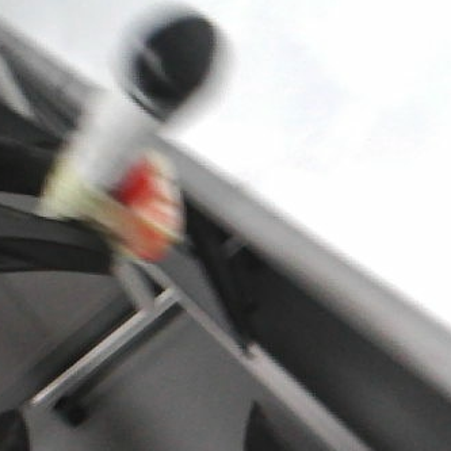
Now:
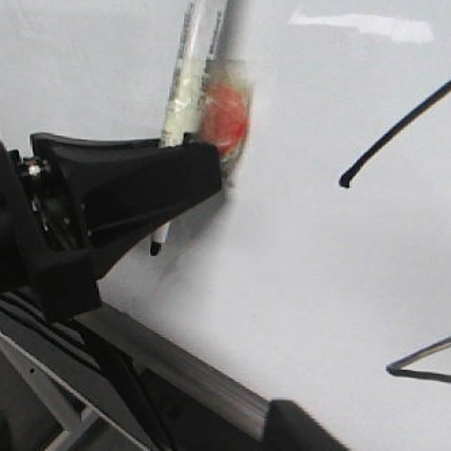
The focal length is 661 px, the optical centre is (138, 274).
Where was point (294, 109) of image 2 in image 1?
out of view
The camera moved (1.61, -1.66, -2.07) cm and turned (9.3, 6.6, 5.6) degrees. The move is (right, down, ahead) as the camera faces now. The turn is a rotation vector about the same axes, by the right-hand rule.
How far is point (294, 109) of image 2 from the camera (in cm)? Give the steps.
Match in image 1: out of view, so can't triangulate
Depth by eye ≈ 26.3 cm
